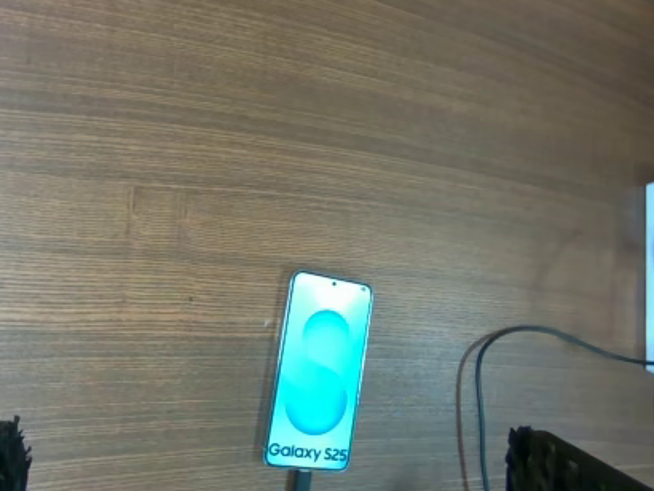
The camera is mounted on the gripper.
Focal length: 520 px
Operator: How far does the phone at (324, 340) extend at its longest? Use a full sentence.
Robot: The estimated length of the phone at (324, 340) is 14.4 centimetres.
Operator: Quick one: depth of the phone at (324, 340)? Use a full sentence.
Robot: From the viewpoint of this photo, the phone at (324, 340) is 39.7 centimetres away.
